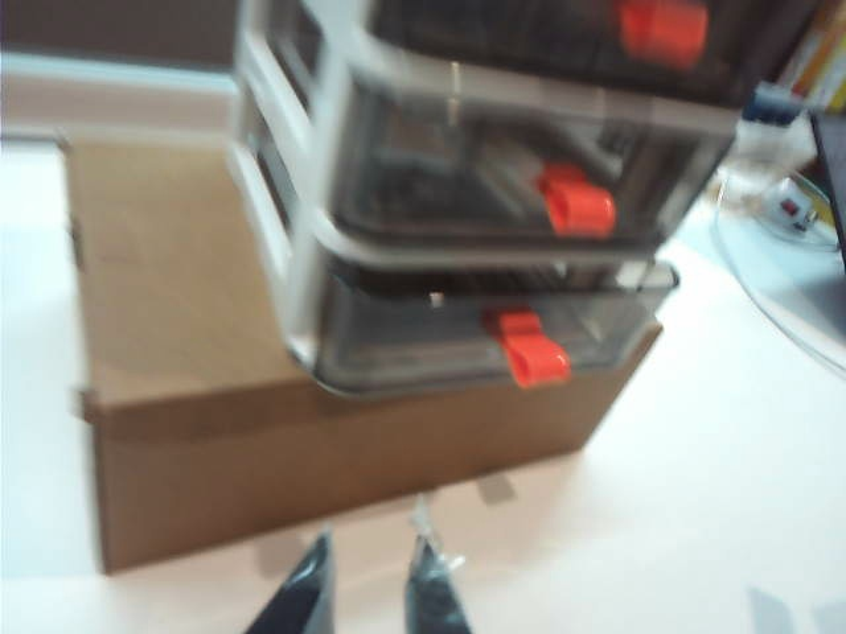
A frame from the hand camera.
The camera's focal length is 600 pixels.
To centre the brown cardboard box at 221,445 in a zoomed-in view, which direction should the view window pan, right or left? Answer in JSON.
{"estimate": "left"}
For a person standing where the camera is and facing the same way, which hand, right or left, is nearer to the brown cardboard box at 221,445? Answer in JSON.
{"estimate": "left"}
